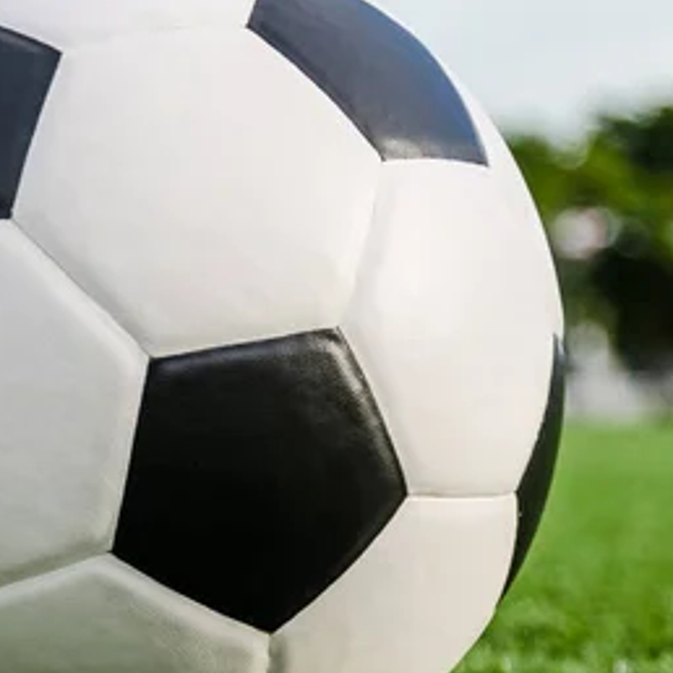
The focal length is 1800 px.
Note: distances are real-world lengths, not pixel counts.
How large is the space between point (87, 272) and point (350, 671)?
0.74m

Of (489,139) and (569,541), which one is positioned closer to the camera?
(489,139)

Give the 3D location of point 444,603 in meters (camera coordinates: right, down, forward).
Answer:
(0.17, 0.42, 2.84)

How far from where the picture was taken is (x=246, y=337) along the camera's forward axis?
257cm

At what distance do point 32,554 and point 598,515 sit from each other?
772 cm

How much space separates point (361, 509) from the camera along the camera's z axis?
265cm

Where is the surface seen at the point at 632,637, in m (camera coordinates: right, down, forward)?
(0.83, 0.84, 5.02)

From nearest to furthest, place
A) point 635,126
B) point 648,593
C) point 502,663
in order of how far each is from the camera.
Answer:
point 502,663
point 648,593
point 635,126

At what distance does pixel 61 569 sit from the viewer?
101 inches

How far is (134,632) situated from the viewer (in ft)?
8.53

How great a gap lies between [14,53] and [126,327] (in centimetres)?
47

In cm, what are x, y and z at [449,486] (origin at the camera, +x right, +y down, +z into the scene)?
(17, 23, 276)

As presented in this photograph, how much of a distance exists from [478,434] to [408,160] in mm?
438

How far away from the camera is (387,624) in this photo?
9.02 feet

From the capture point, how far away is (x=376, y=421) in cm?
265

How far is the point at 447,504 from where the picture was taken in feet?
9.09

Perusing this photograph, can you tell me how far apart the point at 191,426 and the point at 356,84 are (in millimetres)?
631

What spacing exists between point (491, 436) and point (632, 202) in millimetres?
60035

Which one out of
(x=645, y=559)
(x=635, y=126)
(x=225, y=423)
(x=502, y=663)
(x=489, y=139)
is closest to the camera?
(x=225, y=423)

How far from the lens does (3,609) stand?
8.53ft

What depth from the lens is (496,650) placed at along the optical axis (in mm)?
4746

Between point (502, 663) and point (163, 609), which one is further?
point (502, 663)

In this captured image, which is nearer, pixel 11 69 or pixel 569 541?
pixel 11 69
